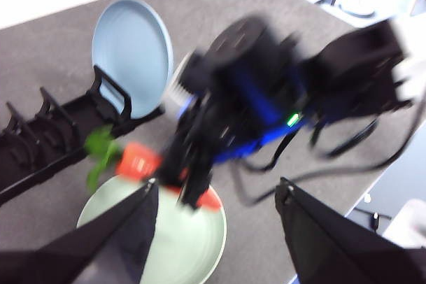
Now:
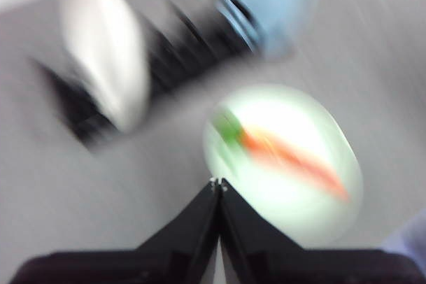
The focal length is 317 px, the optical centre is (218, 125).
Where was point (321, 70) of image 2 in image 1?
hidden
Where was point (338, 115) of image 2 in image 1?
hidden
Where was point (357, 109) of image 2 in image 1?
hidden
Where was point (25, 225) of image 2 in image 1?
out of view
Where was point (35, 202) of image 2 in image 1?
out of view
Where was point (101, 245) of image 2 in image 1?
out of view
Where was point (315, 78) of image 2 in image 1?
hidden
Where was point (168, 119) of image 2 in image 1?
[22, 198]
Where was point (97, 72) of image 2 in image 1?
out of view
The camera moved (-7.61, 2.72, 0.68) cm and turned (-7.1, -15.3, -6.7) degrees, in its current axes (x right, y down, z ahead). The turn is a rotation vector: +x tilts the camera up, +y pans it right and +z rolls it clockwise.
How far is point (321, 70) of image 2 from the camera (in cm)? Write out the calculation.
In image 1: hidden, so can't triangulate
Depth by eye ≈ 56.9 cm
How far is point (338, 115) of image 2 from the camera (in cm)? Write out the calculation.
In image 1: hidden, so can't triangulate
Depth by eye ≈ 51.7 cm
